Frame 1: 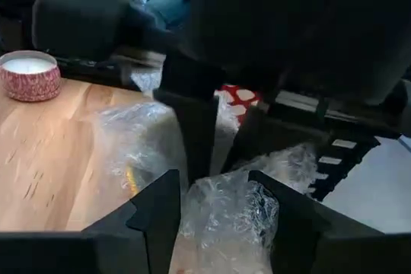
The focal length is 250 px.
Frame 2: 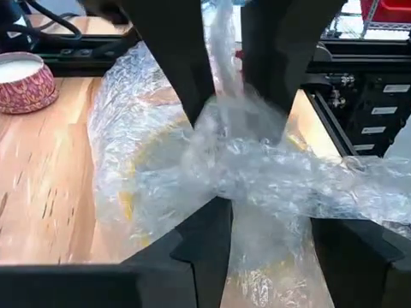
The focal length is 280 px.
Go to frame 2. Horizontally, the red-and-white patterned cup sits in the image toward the left.
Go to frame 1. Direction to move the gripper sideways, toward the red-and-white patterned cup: left.
